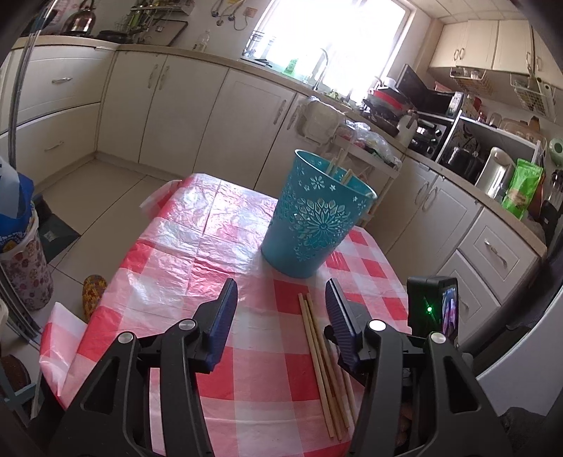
(1) How much is the width of the blue cut-out basket? (Unit: cm) Digits only.
Solution: 10.2
(2) If I'm looking through this camera, how far away is the stick @ (303, 311)? (Unit: cm) Digits only.
Solution: 26.5
(3) Report the depth value at the blue cut-out basket. (Unit: cm) Digits only.
Solution: 25.5
